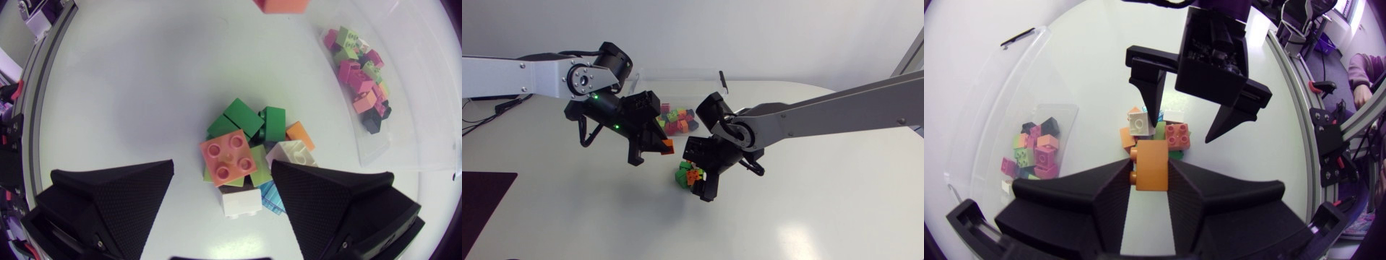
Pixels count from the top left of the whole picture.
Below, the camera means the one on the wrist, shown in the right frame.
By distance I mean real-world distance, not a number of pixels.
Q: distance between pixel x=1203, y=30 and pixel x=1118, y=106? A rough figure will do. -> 22 centimetres
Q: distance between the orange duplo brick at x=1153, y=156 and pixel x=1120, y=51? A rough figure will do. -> 35 centimetres
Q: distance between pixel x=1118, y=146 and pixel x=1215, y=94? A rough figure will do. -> 20 centimetres
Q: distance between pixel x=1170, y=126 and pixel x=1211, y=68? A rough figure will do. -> 13 centimetres
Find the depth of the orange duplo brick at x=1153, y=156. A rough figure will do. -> 10 centimetres
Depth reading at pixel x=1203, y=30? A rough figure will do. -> 11 centimetres
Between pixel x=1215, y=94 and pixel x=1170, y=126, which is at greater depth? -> Pixel x=1170, y=126
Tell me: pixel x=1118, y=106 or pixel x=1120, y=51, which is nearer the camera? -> Pixel x=1118, y=106
